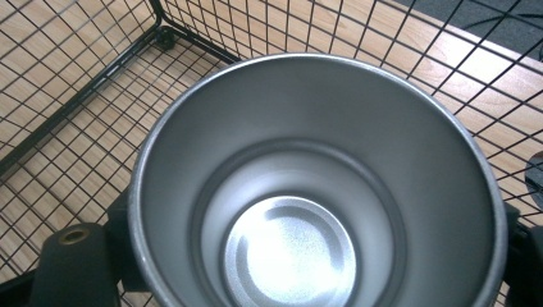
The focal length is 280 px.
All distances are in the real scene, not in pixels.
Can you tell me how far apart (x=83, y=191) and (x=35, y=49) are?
131mm

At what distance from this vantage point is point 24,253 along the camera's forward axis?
0.512ft

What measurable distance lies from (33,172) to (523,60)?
33.8cm

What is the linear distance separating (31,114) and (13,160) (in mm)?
37

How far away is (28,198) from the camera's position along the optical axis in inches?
6.60

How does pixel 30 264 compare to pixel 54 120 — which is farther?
pixel 54 120

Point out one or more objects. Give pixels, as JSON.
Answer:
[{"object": "steel cup", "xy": [307, 192]}, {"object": "mesh floor", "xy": [77, 82]}]

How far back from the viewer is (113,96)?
19.4cm

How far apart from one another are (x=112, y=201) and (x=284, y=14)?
7.12 inches

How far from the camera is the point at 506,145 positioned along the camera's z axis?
172 mm

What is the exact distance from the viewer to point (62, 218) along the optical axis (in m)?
0.163

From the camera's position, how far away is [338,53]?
203 mm

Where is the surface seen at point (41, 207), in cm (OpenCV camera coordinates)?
(-13.7, 3.3, 16.5)

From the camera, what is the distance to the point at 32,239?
0.521 ft

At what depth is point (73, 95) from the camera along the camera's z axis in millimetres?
196

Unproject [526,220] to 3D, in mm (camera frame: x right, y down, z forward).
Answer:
(137, 36, 149)
